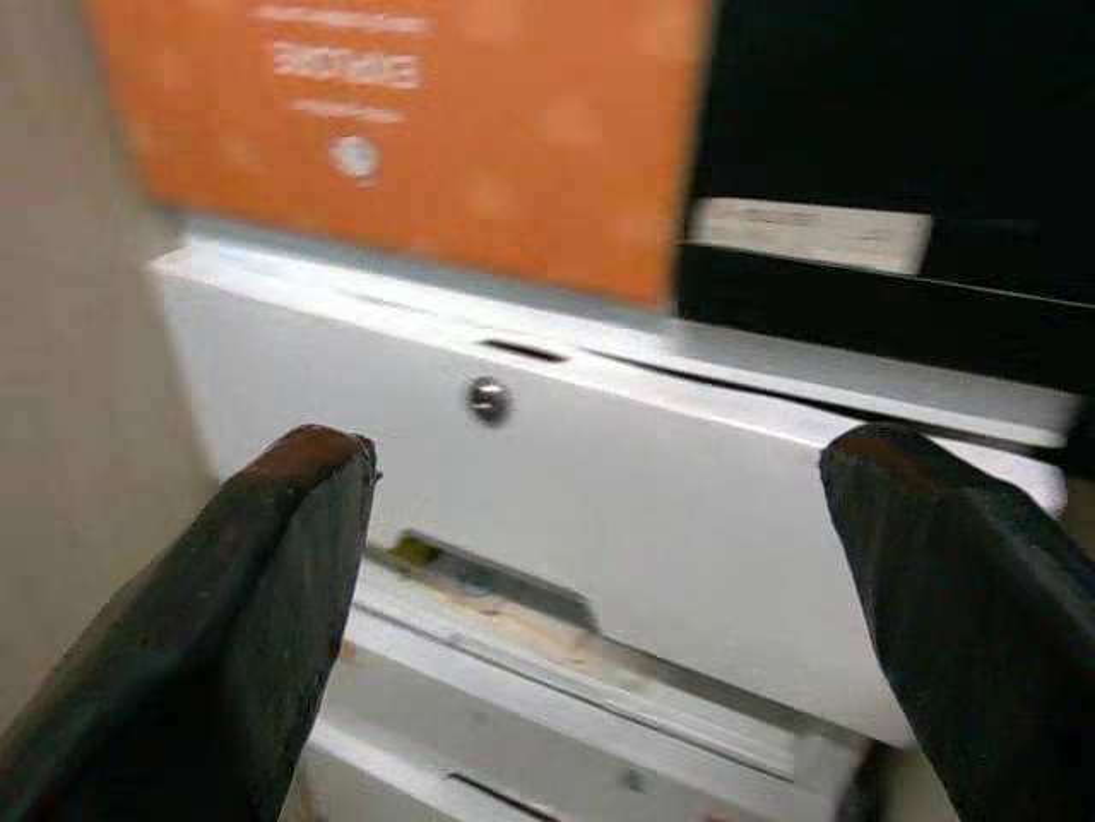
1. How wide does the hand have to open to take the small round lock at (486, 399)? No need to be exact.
2 cm or so.
